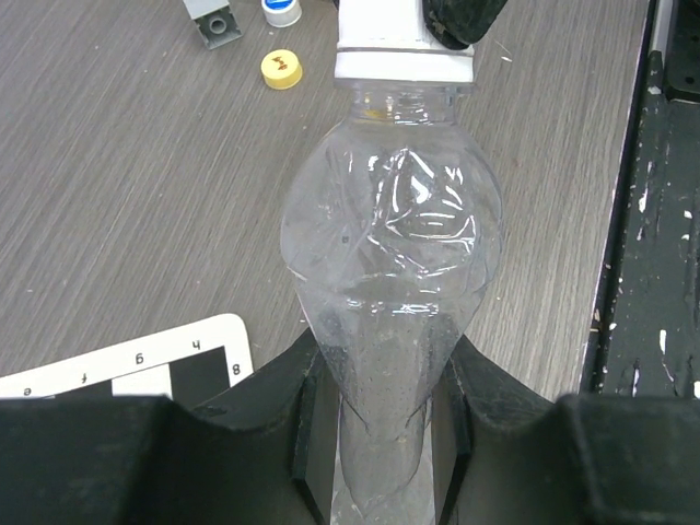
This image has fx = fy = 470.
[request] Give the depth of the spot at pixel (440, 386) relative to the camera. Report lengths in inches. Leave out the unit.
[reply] 3.8
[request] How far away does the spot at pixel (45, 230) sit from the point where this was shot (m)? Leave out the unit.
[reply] 0.361
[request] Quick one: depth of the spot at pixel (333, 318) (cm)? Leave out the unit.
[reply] 9.9
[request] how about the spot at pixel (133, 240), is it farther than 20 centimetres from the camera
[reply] yes
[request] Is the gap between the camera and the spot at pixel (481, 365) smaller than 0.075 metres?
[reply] no
